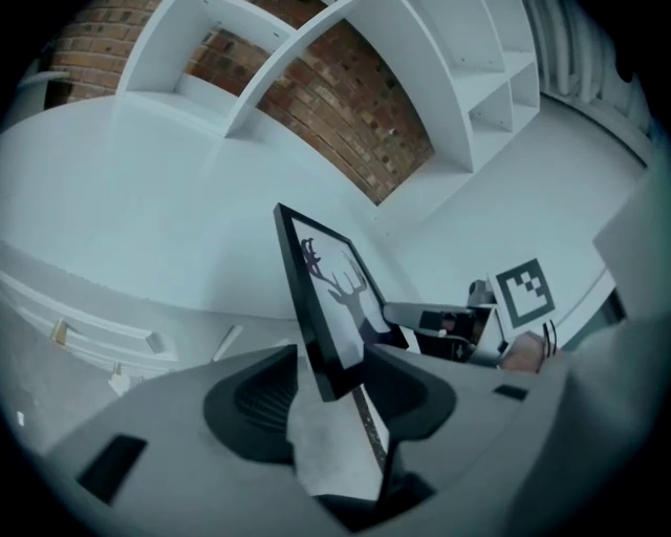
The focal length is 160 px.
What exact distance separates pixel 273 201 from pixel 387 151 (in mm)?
725

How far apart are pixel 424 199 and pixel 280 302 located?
2.470 ft

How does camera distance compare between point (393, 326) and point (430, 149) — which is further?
point (430, 149)

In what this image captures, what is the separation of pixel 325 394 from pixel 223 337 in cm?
9.6

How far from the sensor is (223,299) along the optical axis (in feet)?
0.303

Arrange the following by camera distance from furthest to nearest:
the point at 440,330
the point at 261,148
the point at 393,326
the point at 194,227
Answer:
1. the point at 261,148
2. the point at 393,326
3. the point at 440,330
4. the point at 194,227

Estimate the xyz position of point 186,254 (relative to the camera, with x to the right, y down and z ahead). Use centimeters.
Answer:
(-10.2, -1.0, 8.6)

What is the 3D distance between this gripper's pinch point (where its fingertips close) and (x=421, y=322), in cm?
9.0

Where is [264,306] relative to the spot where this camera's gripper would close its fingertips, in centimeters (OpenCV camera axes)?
(-6.1, -2.5, 0.4)

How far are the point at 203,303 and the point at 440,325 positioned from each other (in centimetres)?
19.6

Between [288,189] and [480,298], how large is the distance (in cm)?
34.5

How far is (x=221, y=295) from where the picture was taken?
0.303 ft

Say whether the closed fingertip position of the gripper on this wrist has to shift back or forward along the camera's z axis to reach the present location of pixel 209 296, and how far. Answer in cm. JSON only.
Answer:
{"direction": "back", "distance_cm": 2.4}

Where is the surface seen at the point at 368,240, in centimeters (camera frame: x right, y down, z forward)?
(10.6, -8.8, 47.8)

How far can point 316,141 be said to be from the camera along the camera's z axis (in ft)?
1.748

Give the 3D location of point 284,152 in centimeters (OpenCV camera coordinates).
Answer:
(-17.2, -40.7, 46.6)

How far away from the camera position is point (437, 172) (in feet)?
1.950

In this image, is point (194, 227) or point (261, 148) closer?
point (194, 227)

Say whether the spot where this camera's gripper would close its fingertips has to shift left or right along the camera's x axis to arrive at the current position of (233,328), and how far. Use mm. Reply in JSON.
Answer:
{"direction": "left", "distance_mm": 90}

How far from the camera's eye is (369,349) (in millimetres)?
100

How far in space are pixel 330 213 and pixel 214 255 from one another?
0.304 m

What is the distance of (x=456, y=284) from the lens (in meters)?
0.526

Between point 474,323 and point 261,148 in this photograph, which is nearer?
point 474,323

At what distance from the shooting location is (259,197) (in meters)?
0.194

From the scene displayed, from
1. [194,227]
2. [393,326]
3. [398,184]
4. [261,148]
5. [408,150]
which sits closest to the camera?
[194,227]

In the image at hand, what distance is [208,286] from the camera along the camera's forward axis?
8.8 centimetres

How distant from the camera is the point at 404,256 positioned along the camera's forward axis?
65.2 cm
